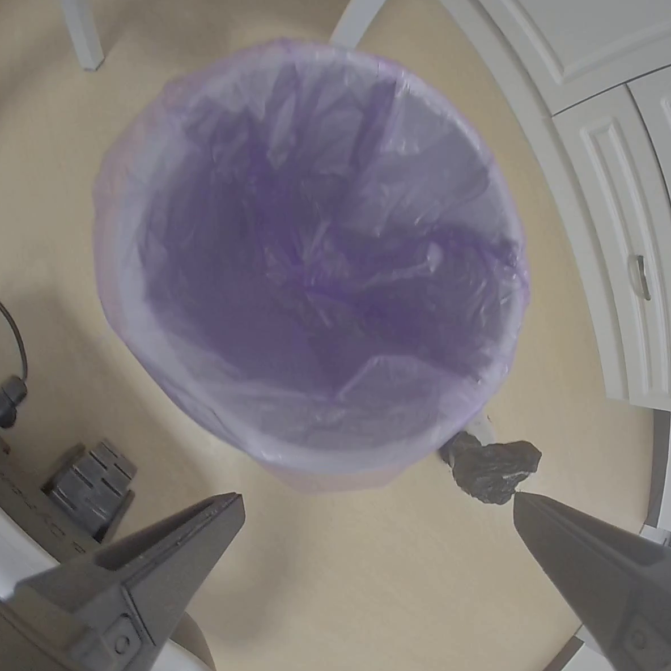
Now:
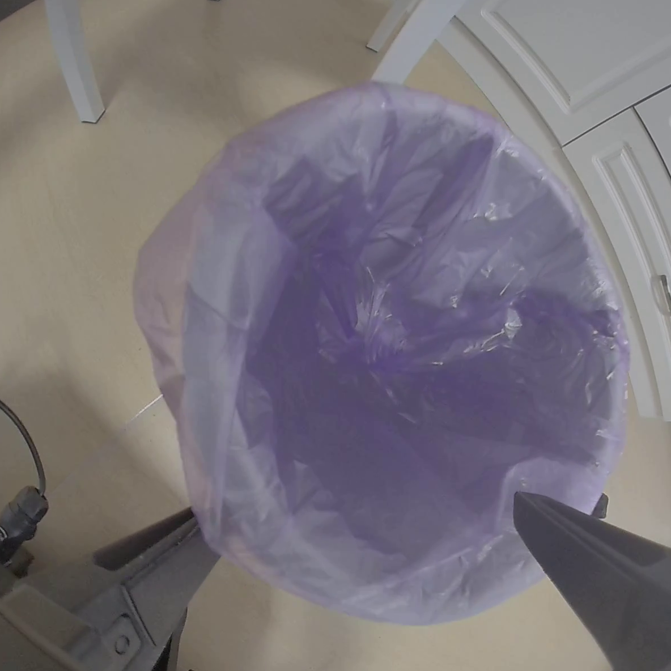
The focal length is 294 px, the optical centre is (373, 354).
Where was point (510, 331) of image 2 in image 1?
[432, 264]
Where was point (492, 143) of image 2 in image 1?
[396, 84]
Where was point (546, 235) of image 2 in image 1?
[455, 170]
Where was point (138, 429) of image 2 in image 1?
[109, 337]
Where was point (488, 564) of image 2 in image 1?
[332, 429]
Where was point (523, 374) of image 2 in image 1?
[435, 300]
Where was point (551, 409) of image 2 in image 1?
[451, 331]
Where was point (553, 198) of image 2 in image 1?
[459, 135]
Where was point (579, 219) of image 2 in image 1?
[485, 155]
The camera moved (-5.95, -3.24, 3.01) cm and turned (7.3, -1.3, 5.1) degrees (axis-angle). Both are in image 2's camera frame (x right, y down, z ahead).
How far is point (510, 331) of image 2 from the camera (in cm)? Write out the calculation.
Same point in image 1: (432, 264)
Lens distortion: too large to triangulate
Estimated depth: about 21.5 cm
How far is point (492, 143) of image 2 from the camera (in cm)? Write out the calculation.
Same point in image 1: (396, 84)
Lens distortion: too large to triangulate
Estimated depth: about 13.0 cm
